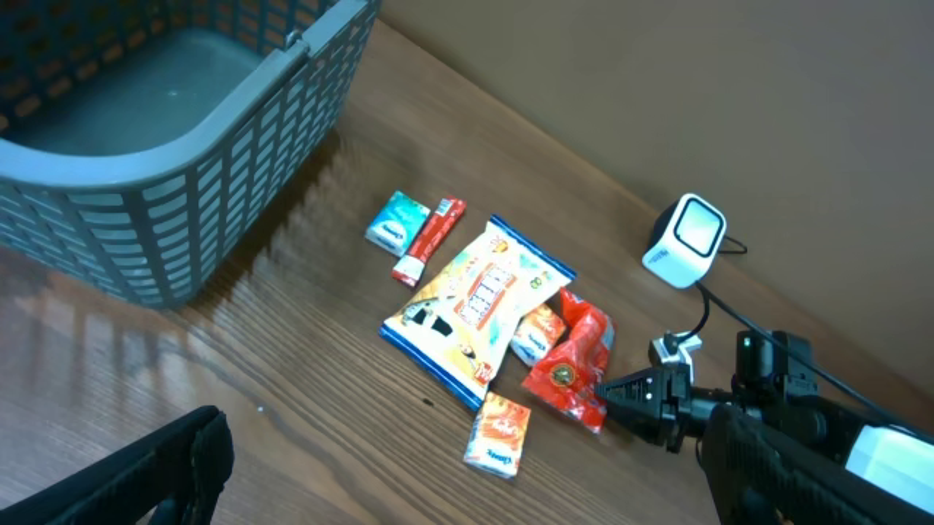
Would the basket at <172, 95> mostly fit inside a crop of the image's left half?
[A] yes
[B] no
[A] yes
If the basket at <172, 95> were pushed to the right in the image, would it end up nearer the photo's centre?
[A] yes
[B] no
[A] yes
